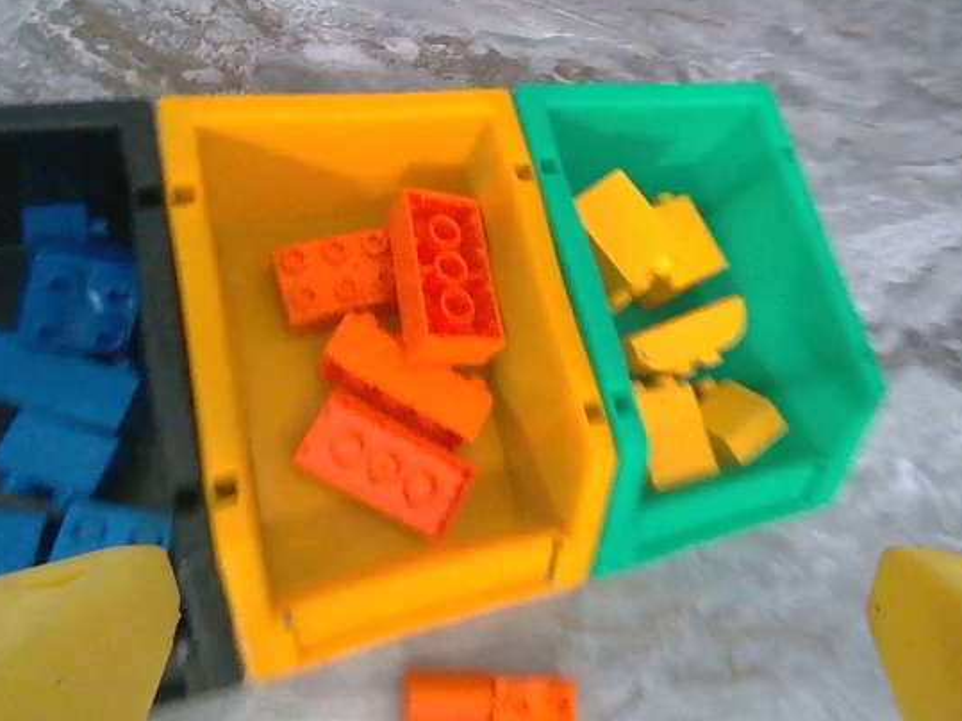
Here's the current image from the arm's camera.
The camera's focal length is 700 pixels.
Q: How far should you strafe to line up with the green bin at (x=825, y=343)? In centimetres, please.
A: right 12.4 cm
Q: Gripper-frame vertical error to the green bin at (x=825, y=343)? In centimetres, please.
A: down 5.8 cm
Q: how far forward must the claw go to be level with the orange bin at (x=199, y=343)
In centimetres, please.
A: 10.5 cm
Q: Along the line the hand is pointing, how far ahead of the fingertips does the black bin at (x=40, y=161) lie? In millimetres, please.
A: 146 mm
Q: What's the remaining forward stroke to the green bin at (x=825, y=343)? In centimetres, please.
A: 18.5 cm
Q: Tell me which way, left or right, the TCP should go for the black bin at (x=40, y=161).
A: left
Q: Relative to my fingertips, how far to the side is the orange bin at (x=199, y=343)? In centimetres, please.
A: left 9.1 cm
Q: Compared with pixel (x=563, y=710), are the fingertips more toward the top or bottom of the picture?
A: top
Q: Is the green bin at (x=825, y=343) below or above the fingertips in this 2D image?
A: above
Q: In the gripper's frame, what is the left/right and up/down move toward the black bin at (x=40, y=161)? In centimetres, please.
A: left 15.0 cm, then up 2.4 cm
